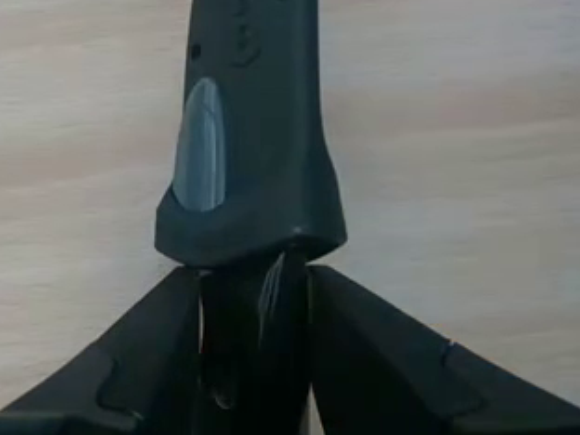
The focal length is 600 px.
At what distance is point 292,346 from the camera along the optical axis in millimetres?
93

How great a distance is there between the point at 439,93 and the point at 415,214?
32 mm

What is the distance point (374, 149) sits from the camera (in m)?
0.15

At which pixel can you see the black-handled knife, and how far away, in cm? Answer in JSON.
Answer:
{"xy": [250, 69], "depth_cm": 9.8}

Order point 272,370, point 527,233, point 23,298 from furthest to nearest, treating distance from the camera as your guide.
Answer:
1. point 527,233
2. point 23,298
3. point 272,370

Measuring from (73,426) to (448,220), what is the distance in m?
0.12

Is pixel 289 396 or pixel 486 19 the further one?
pixel 486 19

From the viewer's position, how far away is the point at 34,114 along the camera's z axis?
0.13m

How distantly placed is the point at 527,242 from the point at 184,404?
0.10 m

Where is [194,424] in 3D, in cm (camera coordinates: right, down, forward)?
(-1.6, 3.3, 9.7)

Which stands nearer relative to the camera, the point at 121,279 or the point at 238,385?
the point at 238,385

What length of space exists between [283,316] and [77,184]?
66 millimetres

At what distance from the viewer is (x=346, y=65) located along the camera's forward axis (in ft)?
0.49

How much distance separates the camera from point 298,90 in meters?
0.09

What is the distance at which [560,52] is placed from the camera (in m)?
0.16

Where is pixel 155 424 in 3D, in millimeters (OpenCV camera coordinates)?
(-13, 20, 59)

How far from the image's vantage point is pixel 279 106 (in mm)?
92

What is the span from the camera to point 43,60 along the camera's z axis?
0.14 m
